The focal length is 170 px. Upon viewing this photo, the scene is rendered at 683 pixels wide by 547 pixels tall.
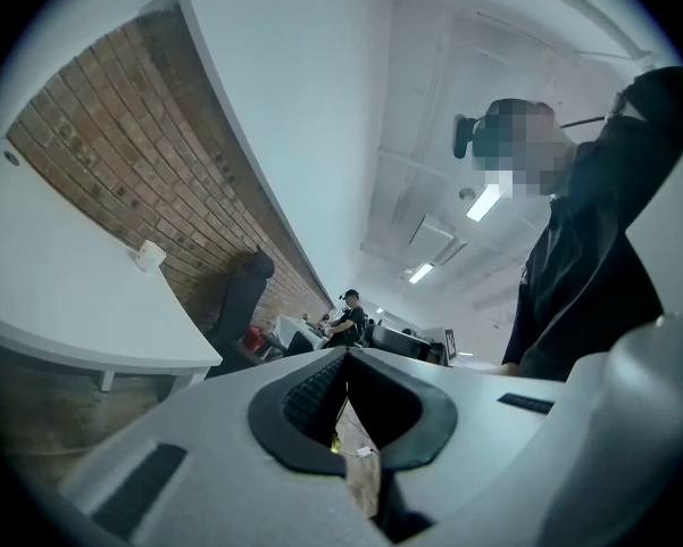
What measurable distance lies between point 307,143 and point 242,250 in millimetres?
631

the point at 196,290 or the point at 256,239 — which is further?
the point at 256,239

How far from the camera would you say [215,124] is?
0.390 m

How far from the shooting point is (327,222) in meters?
1.244

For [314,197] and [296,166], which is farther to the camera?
[314,197]

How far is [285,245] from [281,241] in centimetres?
6.3

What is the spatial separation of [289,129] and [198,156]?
13.87 inches

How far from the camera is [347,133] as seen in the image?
33.14 inches

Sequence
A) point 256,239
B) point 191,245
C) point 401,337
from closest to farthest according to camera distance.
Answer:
point 401,337 < point 191,245 < point 256,239

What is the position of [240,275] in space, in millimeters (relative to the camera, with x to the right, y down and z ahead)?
(-576, 18, 901)

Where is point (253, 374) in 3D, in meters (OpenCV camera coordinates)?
(-0.040, 0.047, 0.069)

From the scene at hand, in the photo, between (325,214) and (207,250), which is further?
(325,214)

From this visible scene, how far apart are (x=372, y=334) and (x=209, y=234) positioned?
0.769 metres

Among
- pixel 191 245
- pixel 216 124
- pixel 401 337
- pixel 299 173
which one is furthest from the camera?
pixel 299 173

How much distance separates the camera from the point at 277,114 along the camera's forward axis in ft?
1.459

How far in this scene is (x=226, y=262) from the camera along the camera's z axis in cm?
78.2

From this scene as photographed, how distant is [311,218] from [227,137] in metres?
0.656

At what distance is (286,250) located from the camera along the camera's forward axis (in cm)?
120.4

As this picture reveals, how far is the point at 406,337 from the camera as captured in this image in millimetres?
227

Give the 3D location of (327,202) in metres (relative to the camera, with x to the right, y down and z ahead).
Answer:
(-0.093, -0.477, 1.104)

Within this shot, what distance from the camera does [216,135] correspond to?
42.2 cm

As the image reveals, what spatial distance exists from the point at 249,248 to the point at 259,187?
34.0 cm

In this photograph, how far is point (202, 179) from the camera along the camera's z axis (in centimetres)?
47.6
